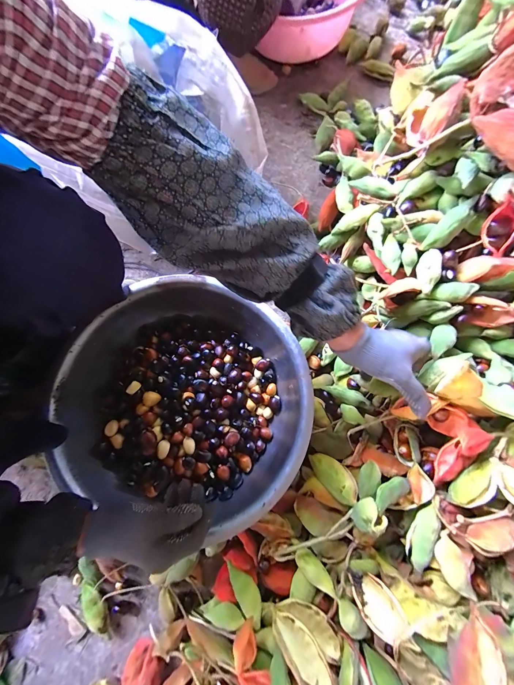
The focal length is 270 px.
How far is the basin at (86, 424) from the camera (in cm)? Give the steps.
Opposite edges: (201, 277), (203, 547)
Physical size ≈ 46.8 cm
Apparent size = √((203 - 201)² + (547 - 277)²) = 270 px
Depth = focal length · physical size / apparent size = 270 · 46.8 / 270 = 46.8 cm
